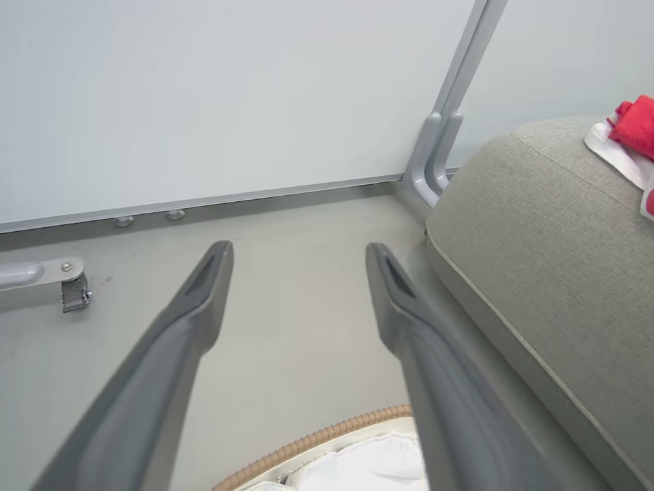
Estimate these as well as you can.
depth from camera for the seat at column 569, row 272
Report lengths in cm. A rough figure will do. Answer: 43 centimeters.
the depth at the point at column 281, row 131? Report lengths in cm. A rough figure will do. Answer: 60 centimeters.
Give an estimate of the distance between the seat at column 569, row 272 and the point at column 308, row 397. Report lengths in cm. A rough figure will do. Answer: 38 centimeters.
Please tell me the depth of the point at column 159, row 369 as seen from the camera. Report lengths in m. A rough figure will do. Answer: 0.06 meters.
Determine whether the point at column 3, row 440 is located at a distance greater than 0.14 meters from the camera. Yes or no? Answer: Yes.
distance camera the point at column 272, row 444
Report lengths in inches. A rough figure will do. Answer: 17 inches.
